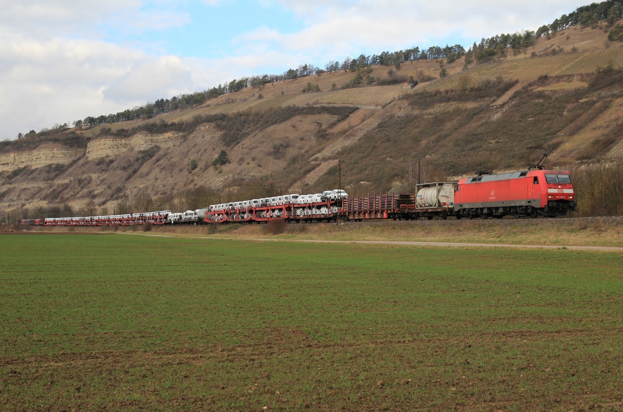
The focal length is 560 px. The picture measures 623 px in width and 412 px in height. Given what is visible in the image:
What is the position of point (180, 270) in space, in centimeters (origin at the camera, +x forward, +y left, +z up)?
(2698, 632, -313)

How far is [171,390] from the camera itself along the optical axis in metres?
8.70

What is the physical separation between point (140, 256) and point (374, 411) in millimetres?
31612

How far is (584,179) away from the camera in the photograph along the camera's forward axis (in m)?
51.0

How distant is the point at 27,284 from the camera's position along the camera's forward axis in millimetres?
20688

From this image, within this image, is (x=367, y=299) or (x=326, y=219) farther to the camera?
(x=326, y=219)

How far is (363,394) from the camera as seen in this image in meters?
8.62

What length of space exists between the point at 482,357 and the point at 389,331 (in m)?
2.55

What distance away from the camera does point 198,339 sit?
11758 millimetres

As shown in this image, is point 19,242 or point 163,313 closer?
point 163,313

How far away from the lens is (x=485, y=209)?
154ft

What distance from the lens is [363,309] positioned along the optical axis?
15.5 m

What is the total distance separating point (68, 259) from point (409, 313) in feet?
85.0

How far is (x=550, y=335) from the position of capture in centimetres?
1212

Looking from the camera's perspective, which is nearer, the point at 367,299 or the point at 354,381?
the point at 354,381

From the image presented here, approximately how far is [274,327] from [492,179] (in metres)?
36.3

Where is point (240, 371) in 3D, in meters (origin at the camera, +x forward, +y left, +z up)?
(9.60, 1.22, -2.86)

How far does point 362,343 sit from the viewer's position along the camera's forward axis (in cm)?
1152

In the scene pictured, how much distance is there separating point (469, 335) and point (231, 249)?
1379 inches

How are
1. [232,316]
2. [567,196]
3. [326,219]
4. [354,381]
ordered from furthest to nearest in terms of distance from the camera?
[326,219], [567,196], [232,316], [354,381]

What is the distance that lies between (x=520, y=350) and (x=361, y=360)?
10.6ft

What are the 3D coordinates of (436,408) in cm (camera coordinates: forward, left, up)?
(808, -181, -293)

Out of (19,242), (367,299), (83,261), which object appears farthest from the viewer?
(19,242)
